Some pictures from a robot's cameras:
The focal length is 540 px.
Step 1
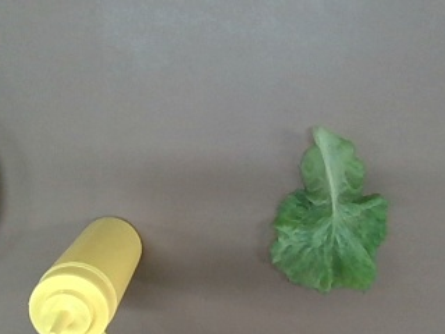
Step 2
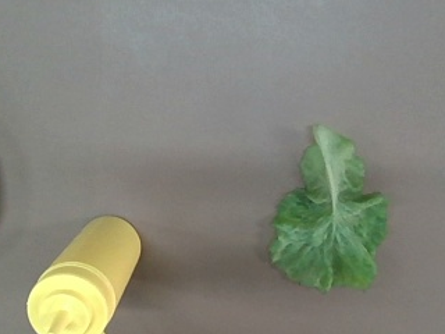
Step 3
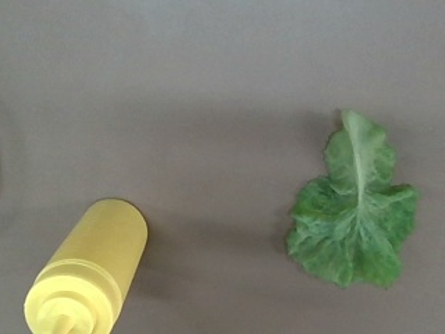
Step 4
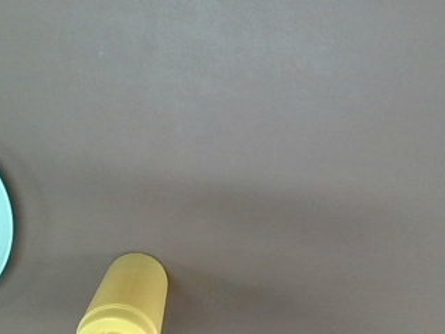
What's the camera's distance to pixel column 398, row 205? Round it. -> Somewhere near 21in.
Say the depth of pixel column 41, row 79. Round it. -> About 21in from the camera.
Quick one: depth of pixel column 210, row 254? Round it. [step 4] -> I'd say 21in.
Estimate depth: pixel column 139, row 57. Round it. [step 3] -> Roughly 19in.
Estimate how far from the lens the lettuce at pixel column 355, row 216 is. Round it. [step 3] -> Maybe 19in.
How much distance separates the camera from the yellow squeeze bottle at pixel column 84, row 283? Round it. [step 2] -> It's roughly 16in from the lens.
